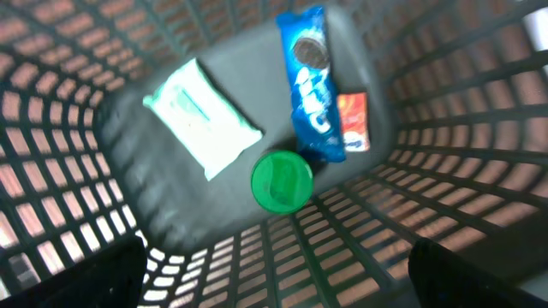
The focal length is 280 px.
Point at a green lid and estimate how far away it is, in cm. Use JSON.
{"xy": [282, 183], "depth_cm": 28.7}
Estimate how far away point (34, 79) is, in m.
0.25
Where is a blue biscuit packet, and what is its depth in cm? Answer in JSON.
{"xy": [314, 115], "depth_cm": 33.9}
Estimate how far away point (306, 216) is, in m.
0.32
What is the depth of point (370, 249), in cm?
20.8
